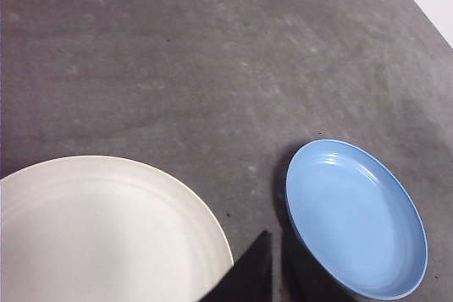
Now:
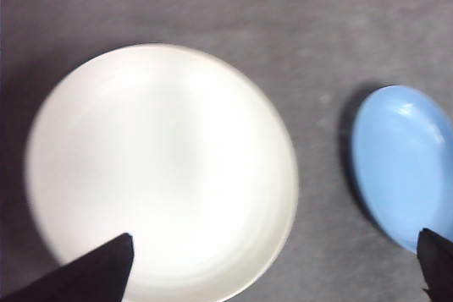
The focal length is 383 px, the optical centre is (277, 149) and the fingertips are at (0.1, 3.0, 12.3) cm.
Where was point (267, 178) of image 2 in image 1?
[204, 262]
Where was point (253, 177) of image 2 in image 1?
[188, 266]
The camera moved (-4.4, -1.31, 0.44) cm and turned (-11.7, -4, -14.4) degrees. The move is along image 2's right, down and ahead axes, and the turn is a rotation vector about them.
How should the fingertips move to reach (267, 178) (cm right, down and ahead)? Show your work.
Same point in image 1: (204, 262)
Lens distortion: small
Without the rotation = (204, 262) rotated by (11.7, 4, 14.4) degrees = (218, 163)
Disparity in x = 218 - 267 = -49 px
Pixels from centre = 218 - 277 = -59 px
Depth = (focal length * move right - pixels from centre * move ahead) / disparity = (383 * (-4.4) - (-59) * 0.44) / (-49) = (-1685.2 - (-25.96)) / (-49) = -1659.24 / (-49) = 33.9 cm
Right of the camera = (x - centre x) * depth / focal length = (267 - 277) * 33.9 / 383 = -0.9 cm
Down from the camera = (y - centre y) * depth / focal length = (178 - 149) * 33.9 / 383 = 2.6 cm
Offset = (right, down, depth) - fingertips = (-0.9, 2.6, 33.9) - (0.1, 3.0, 12.3) = (-1.0, -0.4, 21.6) cm
Between the fingers? no
